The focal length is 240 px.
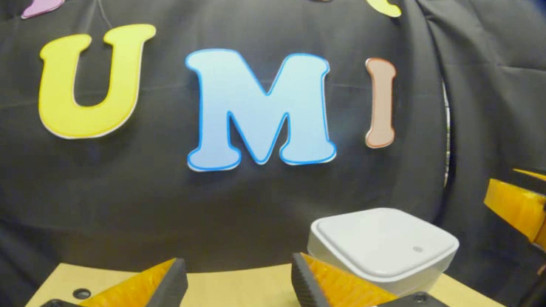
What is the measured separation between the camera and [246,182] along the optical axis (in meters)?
0.580

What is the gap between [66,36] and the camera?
0.370 meters

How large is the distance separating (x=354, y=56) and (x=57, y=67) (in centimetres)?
86.3

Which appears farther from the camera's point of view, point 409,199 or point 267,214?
point 409,199

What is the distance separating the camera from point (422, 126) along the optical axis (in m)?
0.764

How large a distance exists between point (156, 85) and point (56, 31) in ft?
1.299

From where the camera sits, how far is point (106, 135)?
451 millimetres

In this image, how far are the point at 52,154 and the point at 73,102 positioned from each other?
0.531 feet

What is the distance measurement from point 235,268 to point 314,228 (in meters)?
0.369

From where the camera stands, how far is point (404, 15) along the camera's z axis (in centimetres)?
73.3

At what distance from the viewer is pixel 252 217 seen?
59.7 cm

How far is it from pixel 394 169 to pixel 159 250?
30.87 inches

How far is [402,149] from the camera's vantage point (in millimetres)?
746

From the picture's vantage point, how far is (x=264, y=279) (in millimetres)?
584

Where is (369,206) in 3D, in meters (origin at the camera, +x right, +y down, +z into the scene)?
(0.326, 0.197, 0.728)

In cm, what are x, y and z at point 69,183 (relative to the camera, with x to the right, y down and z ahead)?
(-50.2, 8.5, 42.1)

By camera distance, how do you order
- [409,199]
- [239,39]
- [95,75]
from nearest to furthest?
[95,75] → [239,39] → [409,199]

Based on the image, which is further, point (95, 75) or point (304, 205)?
point (304, 205)

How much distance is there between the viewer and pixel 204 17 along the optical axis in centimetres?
51.4

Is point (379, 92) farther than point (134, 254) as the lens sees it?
Yes

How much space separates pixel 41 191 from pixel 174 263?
24.03 inches

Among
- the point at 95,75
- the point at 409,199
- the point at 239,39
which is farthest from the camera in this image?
the point at 409,199

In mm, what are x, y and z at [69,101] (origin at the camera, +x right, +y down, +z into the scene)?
(-483, -148, 398)
